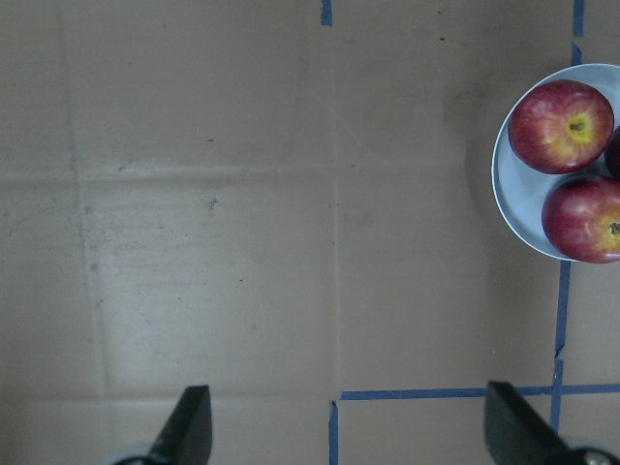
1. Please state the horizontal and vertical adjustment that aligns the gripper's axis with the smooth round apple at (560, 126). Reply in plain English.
The in-plane displacement from the gripper axis to the smooth round apple at (560, 126) amounts to 18.7 cm right and 12.3 cm up.
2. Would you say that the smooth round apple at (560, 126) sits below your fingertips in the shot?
No.
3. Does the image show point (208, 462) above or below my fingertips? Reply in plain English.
Point (208, 462) appears below the fingertips in the image.
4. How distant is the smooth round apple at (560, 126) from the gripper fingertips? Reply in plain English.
The Euclidean distance from the gripper fingertips to the smooth round apple at (560, 126) is 31.3 cm.
